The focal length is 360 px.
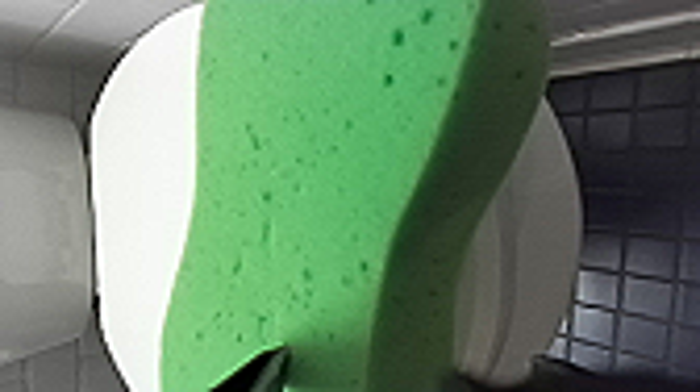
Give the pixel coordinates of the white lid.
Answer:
[139,210]

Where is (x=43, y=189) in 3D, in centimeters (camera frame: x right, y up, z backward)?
(-39.5, 1.3, -48.1)

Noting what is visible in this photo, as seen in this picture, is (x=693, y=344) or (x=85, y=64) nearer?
(x=693, y=344)

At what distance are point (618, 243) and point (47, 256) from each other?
2.485 feet

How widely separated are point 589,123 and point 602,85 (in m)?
0.050

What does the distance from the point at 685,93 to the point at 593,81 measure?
0.313 feet

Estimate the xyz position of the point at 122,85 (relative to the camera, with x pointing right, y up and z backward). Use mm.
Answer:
(-210, 110, -350)

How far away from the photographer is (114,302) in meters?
0.385

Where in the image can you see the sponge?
[343,189]

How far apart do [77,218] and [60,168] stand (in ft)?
0.236

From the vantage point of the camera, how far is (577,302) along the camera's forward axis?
50.3 cm

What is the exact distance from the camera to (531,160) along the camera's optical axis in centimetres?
16.1

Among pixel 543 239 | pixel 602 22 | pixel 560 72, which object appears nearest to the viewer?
pixel 543 239

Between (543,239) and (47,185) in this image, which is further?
(47,185)

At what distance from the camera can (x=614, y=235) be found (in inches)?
18.75

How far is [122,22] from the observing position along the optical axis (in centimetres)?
41.2

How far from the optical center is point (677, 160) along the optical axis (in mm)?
434

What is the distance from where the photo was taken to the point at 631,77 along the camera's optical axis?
0.459m

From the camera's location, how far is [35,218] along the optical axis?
472 mm
